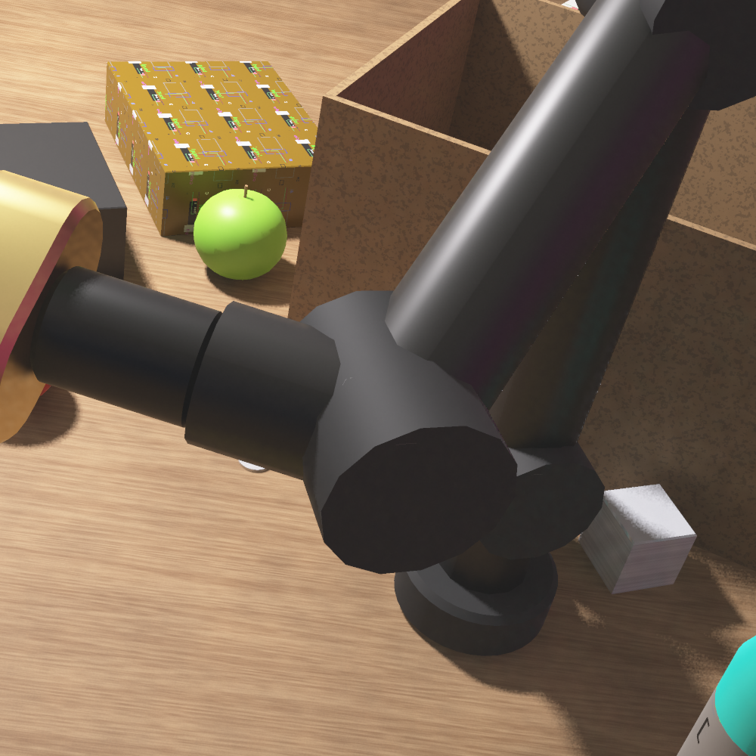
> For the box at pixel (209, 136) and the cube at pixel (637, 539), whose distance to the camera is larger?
box
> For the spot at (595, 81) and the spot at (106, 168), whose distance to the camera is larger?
spot at (106, 168)
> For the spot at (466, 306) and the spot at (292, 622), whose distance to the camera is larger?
spot at (292, 622)
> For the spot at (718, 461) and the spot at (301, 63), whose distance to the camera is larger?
spot at (301, 63)
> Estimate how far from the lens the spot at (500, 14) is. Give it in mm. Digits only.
949
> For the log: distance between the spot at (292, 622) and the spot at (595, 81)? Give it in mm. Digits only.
368
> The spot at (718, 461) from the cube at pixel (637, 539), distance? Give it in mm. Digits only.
82
